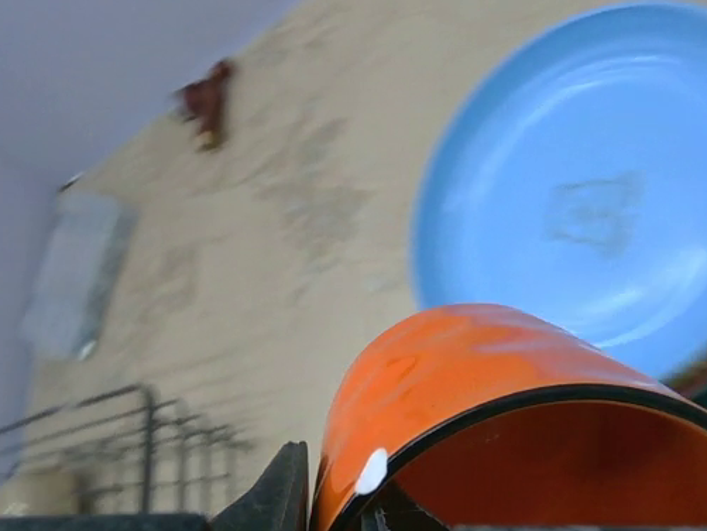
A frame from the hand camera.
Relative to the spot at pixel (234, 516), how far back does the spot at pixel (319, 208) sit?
The range offset of the spot at pixel (319, 208) beyond the spot at pixel (234, 516) is 45.1 cm.
